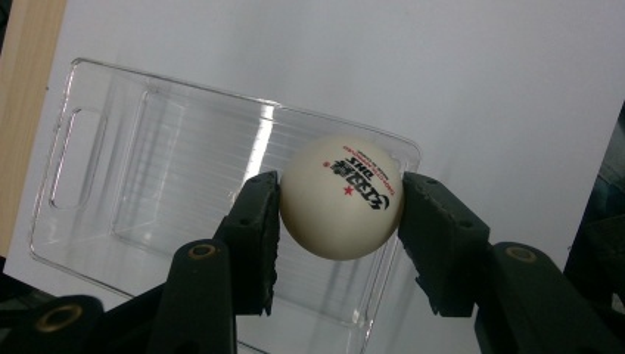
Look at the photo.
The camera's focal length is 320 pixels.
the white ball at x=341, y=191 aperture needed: 3.3 centimetres
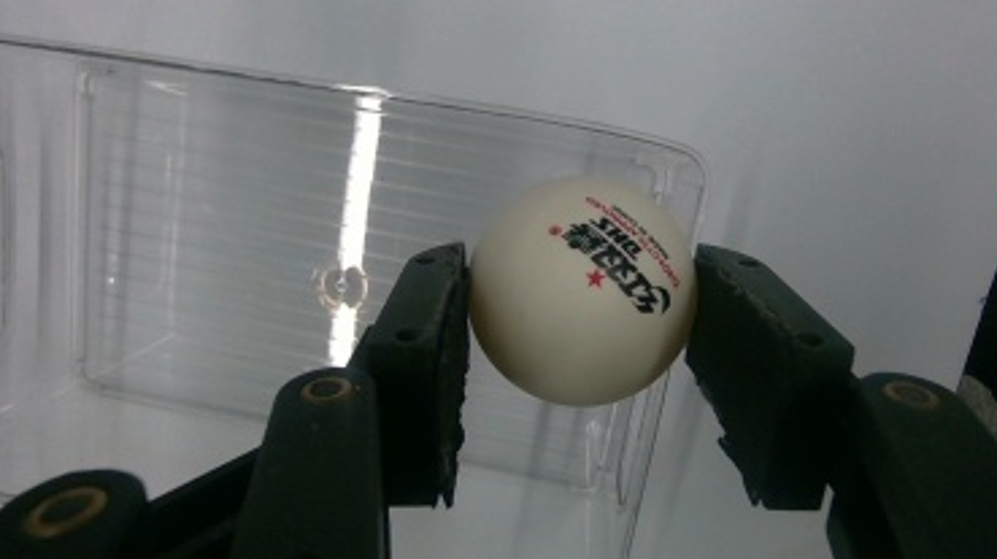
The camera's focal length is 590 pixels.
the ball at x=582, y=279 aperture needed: 3.4 centimetres
